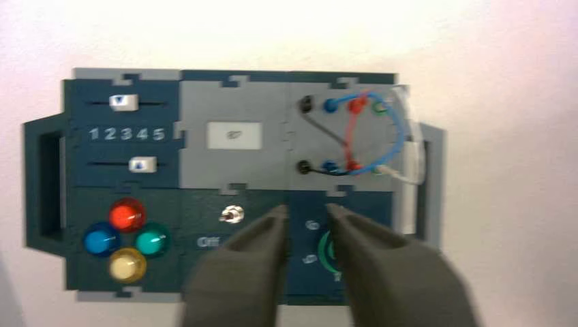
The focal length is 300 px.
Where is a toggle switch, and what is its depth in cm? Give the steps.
Position in the image: (232, 215)
Edge pixels: (222, 211), (243, 216)
Size in pixels = sqrt((243 - 222)^2 + (216 - 211)^2) = 22 px
Actual size: about 1.9 cm
Distance = focal length * actual size / size in pixels = 300 * 1.9 / 22 = 25.9 cm
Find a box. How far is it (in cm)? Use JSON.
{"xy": [232, 102], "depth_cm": 24.8}
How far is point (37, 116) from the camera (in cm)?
35.2
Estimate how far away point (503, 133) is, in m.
0.362
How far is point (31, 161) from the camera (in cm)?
28.0
